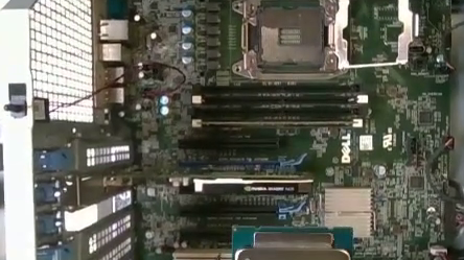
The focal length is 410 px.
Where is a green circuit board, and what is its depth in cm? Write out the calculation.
Position in the image: (239, 41)
Edge pixels: (127, 114), (448, 105)
Size in the image = √((448 - 127)² + (114 - 105)²) = 321 px
Actual size ≈ 29.0 cm
Distance = focal length · actual size / size in the image = 410 · 29.0 / 321 = 37.0 cm
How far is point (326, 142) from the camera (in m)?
0.373
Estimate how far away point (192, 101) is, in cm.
35.3
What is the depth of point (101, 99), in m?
0.347
